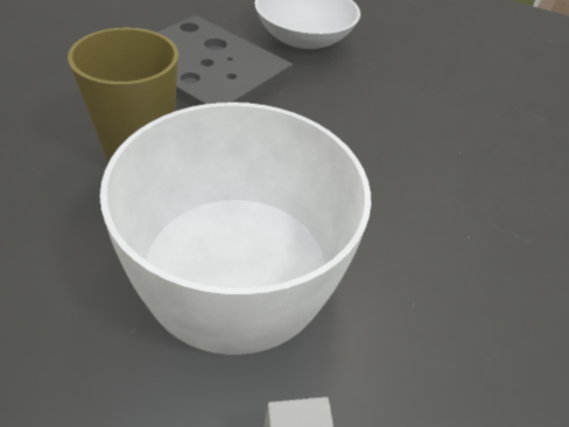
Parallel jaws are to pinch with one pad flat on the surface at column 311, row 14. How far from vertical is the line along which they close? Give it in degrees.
39
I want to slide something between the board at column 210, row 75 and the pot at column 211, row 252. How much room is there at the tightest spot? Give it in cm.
10.6
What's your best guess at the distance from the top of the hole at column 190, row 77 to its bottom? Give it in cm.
0.7
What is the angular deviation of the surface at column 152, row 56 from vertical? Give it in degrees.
7
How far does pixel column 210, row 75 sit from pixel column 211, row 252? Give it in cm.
22.5
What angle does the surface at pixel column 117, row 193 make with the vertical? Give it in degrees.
4
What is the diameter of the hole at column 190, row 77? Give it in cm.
2.0
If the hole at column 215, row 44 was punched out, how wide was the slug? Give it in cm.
2.5
